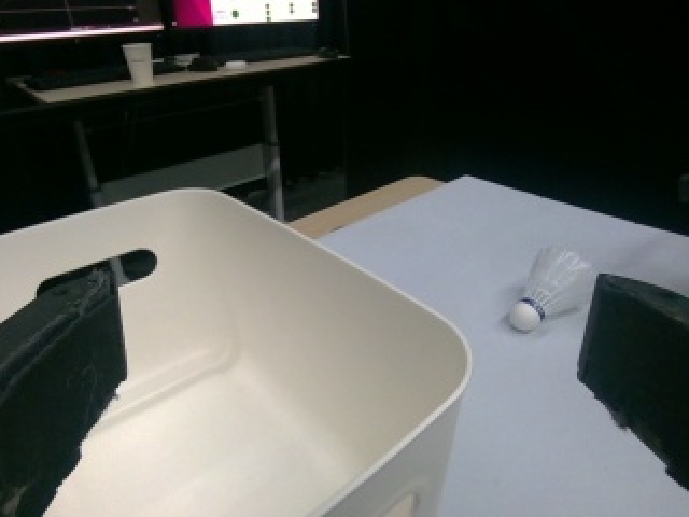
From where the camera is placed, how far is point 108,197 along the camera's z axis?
167.6cm

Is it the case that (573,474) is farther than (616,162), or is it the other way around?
(616,162)

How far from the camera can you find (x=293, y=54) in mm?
1560

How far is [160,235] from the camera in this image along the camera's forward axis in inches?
13.28

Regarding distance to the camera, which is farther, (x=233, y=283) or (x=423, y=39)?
(x=423, y=39)

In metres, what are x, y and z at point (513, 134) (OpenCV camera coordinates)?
(0.386, -0.285, 1.102)

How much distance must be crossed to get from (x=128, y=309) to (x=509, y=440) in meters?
0.29

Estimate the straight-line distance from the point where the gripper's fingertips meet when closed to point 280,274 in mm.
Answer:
189

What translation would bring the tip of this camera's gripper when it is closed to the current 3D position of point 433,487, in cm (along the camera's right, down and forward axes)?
(3.5, 8.5, 7.7)

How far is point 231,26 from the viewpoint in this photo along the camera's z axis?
5.123 feet

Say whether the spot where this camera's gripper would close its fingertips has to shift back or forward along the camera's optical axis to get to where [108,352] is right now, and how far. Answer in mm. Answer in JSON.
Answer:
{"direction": "back", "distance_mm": 37}

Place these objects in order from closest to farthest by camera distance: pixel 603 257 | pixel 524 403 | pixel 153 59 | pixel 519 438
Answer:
pixel 519 438
pixel 524 403
pixel 603 257
pixel 153 59

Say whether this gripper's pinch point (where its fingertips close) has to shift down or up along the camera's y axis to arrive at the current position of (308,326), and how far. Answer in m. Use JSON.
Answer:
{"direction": "down", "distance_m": 0.035}

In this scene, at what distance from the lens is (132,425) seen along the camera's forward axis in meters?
0.33

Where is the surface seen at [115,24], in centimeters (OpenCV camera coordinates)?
(-69.0, -70.4, 135.1)

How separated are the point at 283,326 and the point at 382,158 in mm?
1285

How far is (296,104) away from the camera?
2309 mm

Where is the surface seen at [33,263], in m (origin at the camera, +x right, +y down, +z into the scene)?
(-0.200, 0.003, 0.285)

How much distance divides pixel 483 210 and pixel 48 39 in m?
1.30

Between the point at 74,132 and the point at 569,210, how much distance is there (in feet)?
4.72

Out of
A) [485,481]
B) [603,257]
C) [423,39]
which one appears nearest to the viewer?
[485,481]

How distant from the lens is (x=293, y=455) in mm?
310

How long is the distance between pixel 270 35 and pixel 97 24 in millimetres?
594

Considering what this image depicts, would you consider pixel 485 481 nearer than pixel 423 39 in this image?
Yes

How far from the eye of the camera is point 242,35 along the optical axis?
1.62m

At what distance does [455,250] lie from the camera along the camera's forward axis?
0.58 metres

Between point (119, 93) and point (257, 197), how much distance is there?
1336 mm
